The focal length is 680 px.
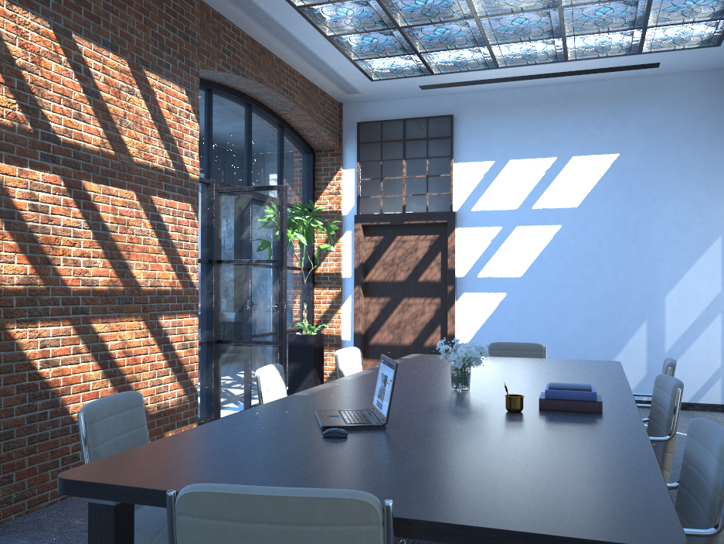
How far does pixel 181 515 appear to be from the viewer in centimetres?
164

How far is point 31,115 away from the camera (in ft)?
14.0

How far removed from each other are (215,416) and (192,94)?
322cm

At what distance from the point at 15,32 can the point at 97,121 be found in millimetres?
818

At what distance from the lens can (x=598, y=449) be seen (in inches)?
99.0

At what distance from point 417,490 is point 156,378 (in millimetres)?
3940

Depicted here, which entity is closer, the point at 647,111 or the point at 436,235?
the point at 647,111

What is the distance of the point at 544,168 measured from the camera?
8692mm

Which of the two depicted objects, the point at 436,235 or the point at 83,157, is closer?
the point at 83,157

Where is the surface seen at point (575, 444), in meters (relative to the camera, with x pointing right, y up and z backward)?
(0.81, -0.65, -2.59)

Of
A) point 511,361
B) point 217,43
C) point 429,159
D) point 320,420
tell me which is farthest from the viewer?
point 429,159

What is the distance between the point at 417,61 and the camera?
25.9 feet

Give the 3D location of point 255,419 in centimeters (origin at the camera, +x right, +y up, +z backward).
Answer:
(-48, -66, -307)

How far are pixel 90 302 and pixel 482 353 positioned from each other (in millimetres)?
2726

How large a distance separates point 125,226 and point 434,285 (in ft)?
16.1

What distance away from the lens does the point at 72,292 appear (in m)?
4.59

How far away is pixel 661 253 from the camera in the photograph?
822 cm

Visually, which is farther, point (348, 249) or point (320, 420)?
point (348, 249)

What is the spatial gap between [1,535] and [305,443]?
7.78ft

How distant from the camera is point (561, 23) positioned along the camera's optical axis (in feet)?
22.2

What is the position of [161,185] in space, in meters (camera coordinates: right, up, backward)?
(-1.62, 0.70, -5.56)

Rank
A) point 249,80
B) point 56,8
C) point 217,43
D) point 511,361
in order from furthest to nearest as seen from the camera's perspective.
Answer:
point 249,80, point 217,43, point 511,361, point 56,8

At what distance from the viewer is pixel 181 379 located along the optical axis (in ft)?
19.0
